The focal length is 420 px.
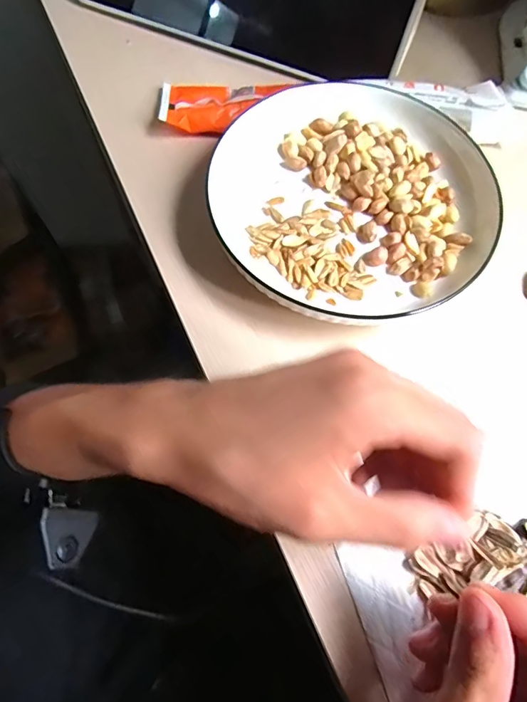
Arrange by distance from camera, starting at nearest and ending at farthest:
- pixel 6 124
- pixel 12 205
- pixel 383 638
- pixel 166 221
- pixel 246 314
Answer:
pixel 383 638 < pixel 246 314 < pixel 166 221 < pixel 6 124 < pixel 12 205

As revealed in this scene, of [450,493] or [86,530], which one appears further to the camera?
[86,530]

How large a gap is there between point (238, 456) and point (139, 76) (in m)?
0.326

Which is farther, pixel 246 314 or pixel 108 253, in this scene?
pixel 108 253

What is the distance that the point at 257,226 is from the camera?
28.4 cm

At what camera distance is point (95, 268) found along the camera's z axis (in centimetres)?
90.7

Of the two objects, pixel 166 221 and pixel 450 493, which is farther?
pixel 166 221

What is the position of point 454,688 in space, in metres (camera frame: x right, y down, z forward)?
(0.069, 0.123, 0.154)

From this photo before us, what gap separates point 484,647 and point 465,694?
17 millimetres

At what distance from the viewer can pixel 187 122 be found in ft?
1.020

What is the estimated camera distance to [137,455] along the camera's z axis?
16.9cm

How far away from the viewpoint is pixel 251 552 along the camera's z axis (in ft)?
1.304

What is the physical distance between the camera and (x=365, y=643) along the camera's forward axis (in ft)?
0.677

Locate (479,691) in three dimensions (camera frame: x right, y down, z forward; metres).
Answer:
(0.076, 0.120, 0.149)

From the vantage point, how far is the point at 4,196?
33.74 inches

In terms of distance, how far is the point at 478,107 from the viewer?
1.050 ft

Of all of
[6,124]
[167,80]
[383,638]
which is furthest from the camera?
[6,124]

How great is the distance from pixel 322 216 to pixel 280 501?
0.669 ft

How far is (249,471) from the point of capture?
15.1 cm

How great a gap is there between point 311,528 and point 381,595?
10.1 centimetres

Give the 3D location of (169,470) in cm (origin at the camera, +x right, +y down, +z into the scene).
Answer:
(-3.7, 4.7, 16.6)

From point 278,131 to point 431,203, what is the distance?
0.120 m

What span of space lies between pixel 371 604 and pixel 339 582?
0.059 feet
